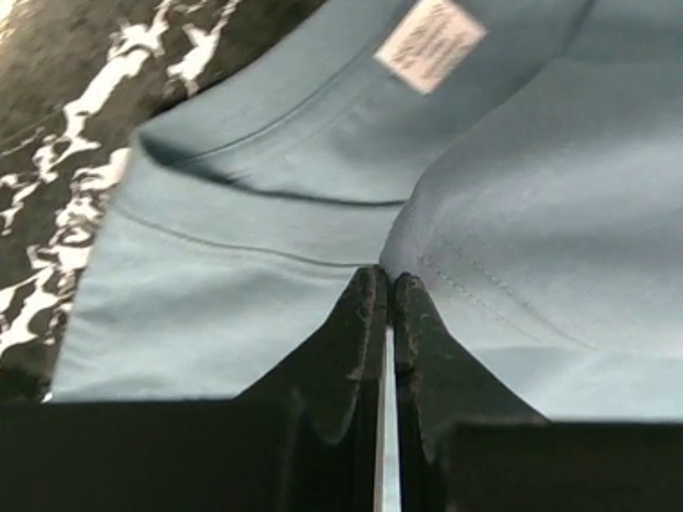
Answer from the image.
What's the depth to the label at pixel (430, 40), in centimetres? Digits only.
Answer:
20.0
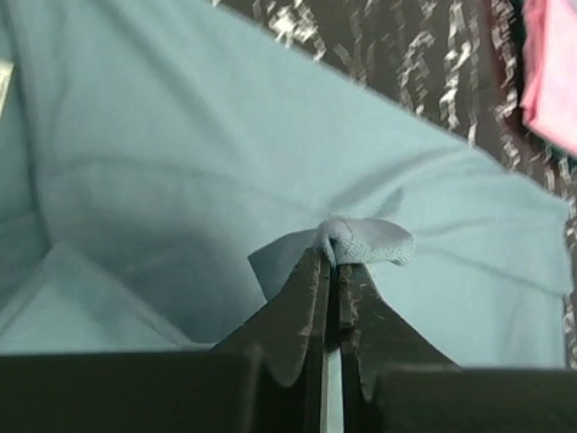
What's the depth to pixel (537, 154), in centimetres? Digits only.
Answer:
66.5
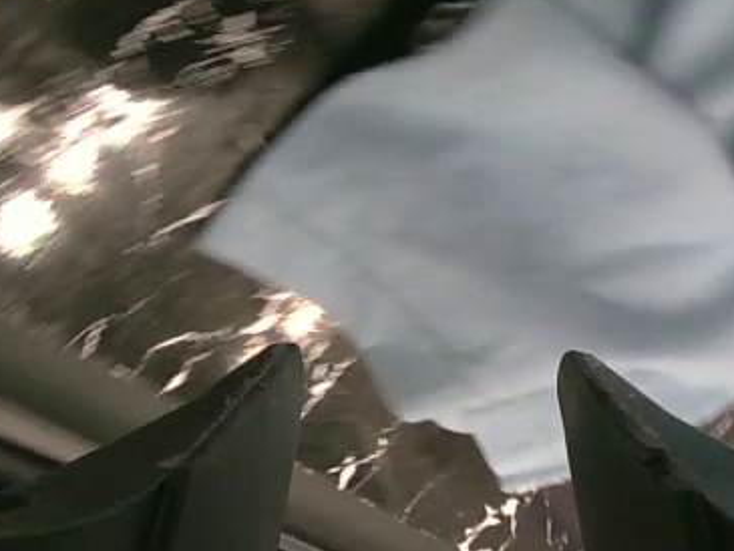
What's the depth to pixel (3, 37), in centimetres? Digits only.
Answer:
18.6
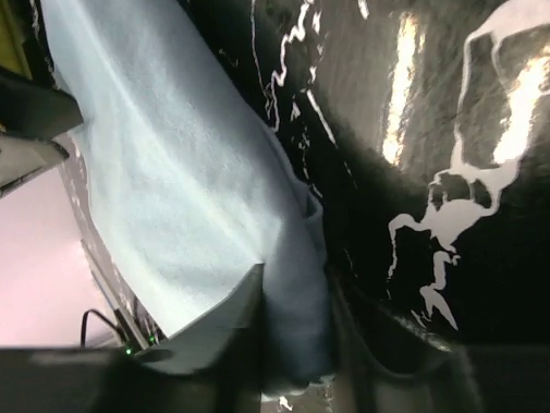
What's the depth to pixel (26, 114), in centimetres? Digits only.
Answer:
31.8
